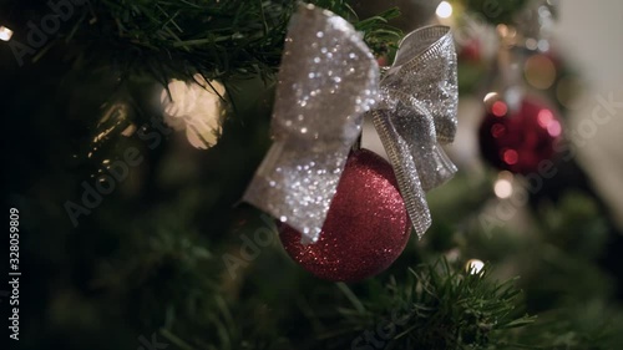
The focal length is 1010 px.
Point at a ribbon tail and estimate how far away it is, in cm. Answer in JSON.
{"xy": [413, 155], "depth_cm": 46.5}
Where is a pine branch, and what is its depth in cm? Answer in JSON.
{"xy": [431, 313], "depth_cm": 47.8}
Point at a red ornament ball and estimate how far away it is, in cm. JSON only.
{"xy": [356, 224], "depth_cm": 43.9}
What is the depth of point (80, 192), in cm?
56.2
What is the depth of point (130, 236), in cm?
61.0
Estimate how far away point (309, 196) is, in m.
0.410
